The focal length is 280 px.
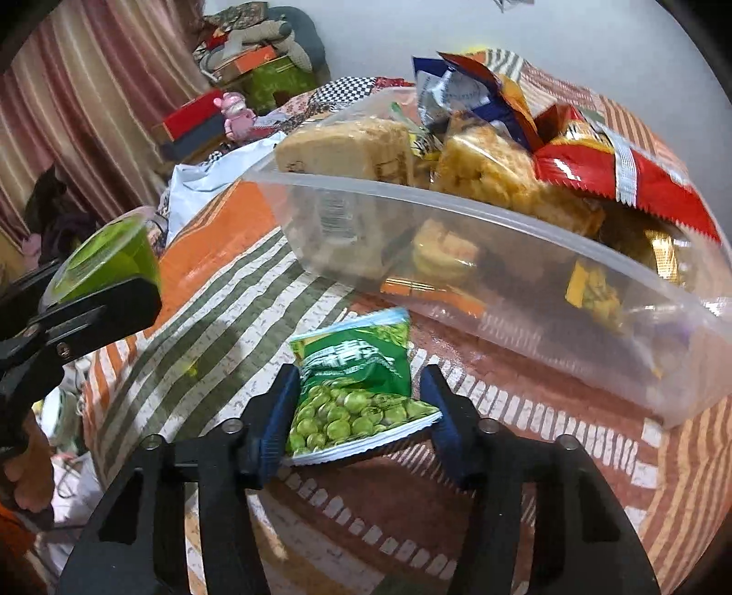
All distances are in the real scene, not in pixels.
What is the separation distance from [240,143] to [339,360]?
100.5cm

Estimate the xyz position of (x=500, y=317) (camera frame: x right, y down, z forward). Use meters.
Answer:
(0.058, 0.006, 0.105)

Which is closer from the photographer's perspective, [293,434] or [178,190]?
[293,434]

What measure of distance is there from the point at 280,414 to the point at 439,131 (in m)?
0.17

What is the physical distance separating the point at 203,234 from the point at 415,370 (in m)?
0.23

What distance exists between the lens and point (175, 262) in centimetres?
21.6

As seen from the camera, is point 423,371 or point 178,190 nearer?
point 423,371

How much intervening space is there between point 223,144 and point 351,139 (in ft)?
3.27

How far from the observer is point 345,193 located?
0.09 m

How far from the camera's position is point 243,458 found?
0.209 feet

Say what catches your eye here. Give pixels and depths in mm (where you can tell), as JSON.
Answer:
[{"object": "clear plastic box", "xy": [526, 256]}, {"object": "green pea packet", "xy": [355, 389], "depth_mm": 99}, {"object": "cup", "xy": [110, 261]}]

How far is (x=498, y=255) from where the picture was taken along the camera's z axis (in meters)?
0.08

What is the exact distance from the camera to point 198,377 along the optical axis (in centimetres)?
13.3

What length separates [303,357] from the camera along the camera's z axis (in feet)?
0.39

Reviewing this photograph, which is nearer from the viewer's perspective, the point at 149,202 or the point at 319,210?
the point at 319,210

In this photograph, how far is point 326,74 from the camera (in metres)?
1.26

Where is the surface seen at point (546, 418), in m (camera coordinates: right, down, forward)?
(0.082, 0.050, 0.095)

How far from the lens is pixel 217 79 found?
1045mm
